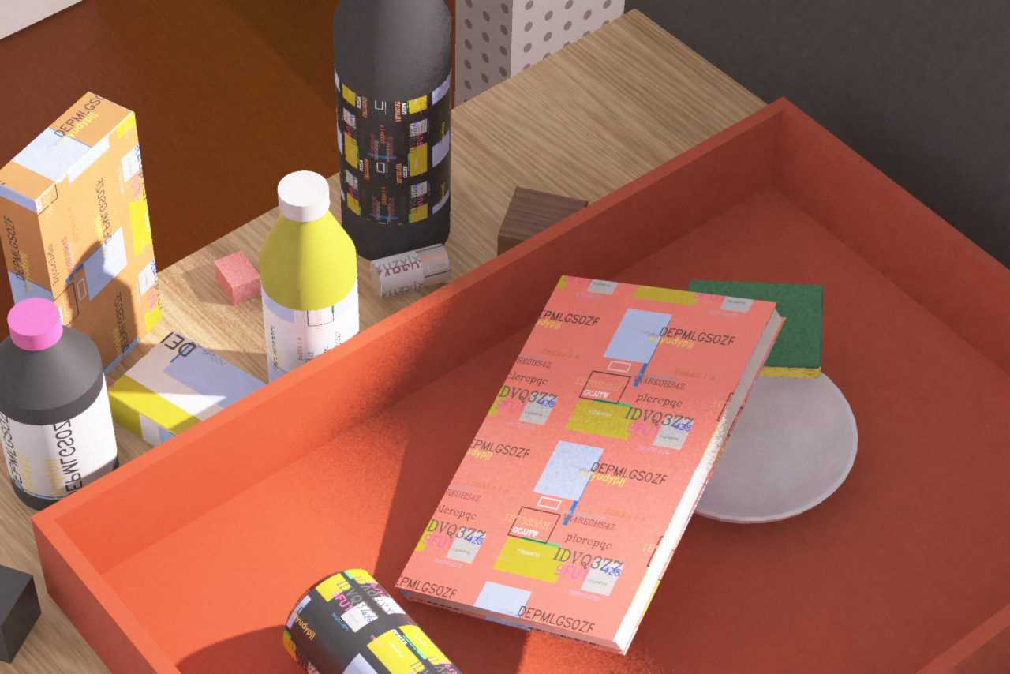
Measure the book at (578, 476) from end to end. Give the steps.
True size ≈ 23.5 cm
Endpoints: (508, 624), (668, 289)
Size in pixels = √((668 - 508)² + (624 - 289)²) = 371 px
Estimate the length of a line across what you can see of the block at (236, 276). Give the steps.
True size ≈ 3.4 cm
Endpoints: (228, 255), (246, 299)
Size in pixels = √((246 - 228)² + (299 - 255)²) = 48 px
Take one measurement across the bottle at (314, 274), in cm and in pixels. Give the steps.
True size ≈ 5.8 cm
Endpoints: (260, 279), (356, 271)
Size in pixels = √((356 - 260)² + (279 - 271)²) = 96 px
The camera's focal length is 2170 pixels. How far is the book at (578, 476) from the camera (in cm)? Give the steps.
Distance from the camera = focal length × true size / size in pixels = 2170 × 23.5 / 371 = 137.5 cm
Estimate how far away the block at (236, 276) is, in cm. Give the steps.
Distance from the camera = focal length × true size / size in pixels = 2170 × 3.4 / 48 = 153.7 cm
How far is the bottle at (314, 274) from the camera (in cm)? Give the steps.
Distance from the camera = focal length × true size / size in pixels = 2170 × 5.8 / 96 = 131.1 cm
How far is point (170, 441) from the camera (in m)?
1.290
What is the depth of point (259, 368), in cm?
142.9
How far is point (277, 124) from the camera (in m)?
2.763
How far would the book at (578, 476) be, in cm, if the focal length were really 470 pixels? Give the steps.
Distance from the camera = focal length × true size / size in pixels = 470 × 23.5 / 371 = 29.8 cm
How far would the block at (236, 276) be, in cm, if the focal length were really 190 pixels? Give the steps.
Distance from the camera = focal length × true size / size in pixels = 190 × 3.4 / 48 = 13.5 cm
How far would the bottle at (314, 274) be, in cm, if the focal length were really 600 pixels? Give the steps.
Distance from the camera = focal length × true size / size in pixels = 600 × 5.8 / 96 = 36.2 cm
